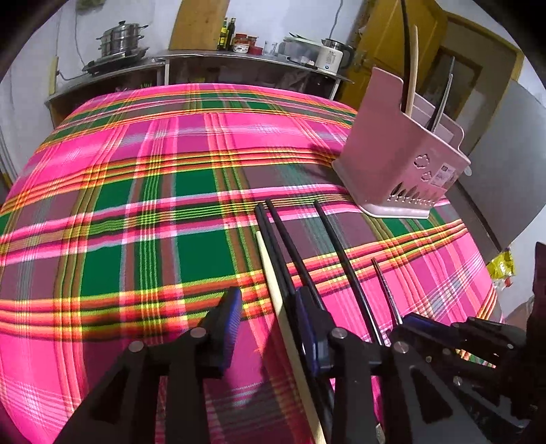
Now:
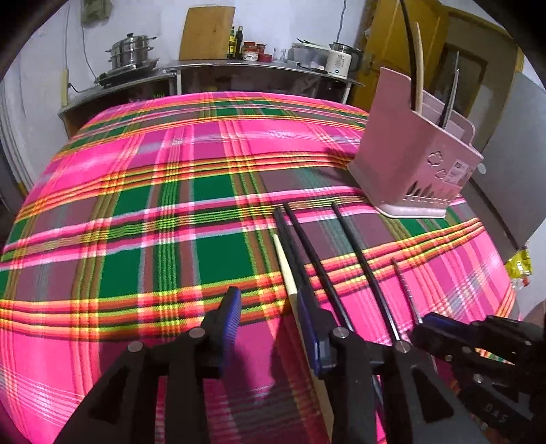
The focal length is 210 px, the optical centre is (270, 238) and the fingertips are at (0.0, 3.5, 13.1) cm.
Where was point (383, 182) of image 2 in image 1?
[368, 182]
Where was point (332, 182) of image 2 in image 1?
[316, 180]
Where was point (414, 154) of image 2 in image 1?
[401, 156]
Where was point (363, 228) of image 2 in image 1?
[346, 227]
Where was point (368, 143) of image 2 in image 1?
[354, 142]
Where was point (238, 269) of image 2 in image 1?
[220, 267]
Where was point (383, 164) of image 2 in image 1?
[369, 164]
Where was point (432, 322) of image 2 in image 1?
[413, 323]
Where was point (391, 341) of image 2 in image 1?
[372, 341]
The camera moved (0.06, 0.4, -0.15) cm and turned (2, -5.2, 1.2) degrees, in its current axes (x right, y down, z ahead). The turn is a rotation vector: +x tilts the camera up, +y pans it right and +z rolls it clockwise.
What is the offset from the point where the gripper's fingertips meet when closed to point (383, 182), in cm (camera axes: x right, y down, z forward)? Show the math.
Match in image 1: (368, 182)
Lens distortion: too large to triangulate
Estimated depth ≈ 19.2 cm
Right of the camera ≈ 11.8 cm
Down from the camera ≈ -5.9 cm
Offset = (right, down, depth) - fingertips = (11.8, -5.9, 19.2) - (0.0, 3.5, 13.1) = (11.8, -9.4, 6.1) cm
Is that point where the fingertips would close? no
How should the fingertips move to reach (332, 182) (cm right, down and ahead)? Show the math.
Match in image 1: (316, 180)
Lens distortion: small
Without the rotation = (316, 180) rotated by (-2, 5.2, -1.2) degrees = (335, 185)
Parallax in x = 335 - 332 = 3 px, too small to triangulate
Estimated depth ≈ 21.4 cm
Right of the camera ≈ 6.6 cm
Down from the camera ≈ -6.0 cm
Offset = (right, down, depth) - fingertips = (6.6, -6.0, 21.4) - (0.0, 3.5, 13.1) = (6.6, -9.5, 8.3) cm
Is that point where the fingertips would close? no
